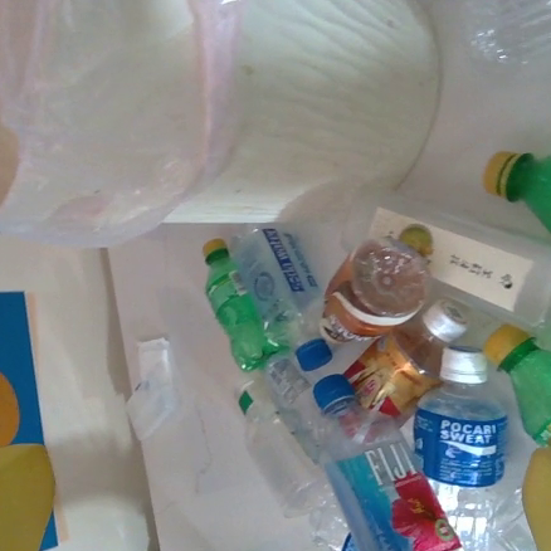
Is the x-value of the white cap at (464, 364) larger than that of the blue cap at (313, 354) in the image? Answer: yes
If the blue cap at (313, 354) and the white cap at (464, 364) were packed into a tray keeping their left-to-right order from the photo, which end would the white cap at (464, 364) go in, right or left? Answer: right
